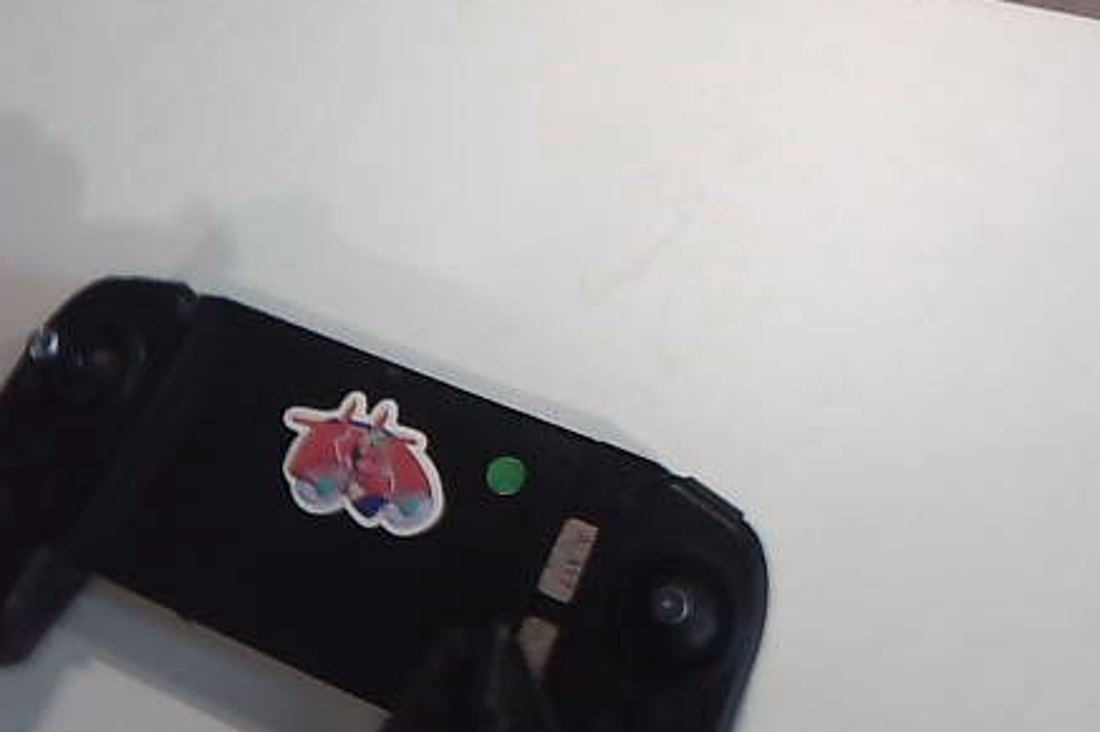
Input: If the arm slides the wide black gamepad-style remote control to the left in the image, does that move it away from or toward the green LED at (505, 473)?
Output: away from
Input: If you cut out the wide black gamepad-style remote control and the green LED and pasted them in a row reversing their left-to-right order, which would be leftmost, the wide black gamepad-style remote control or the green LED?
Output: the green LED
